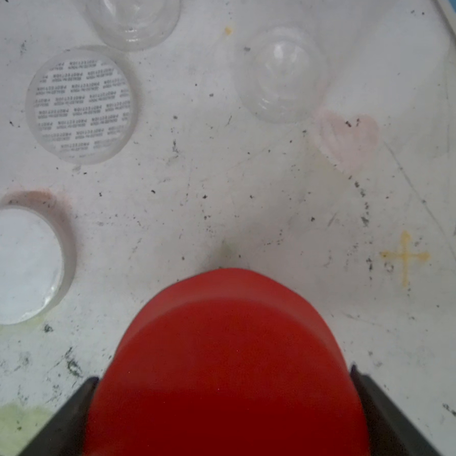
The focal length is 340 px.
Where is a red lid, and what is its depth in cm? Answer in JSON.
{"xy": [228, 401], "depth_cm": 7.2}
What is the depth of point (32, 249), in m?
0.17
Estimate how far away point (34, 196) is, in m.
0.18
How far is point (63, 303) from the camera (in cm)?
17.8
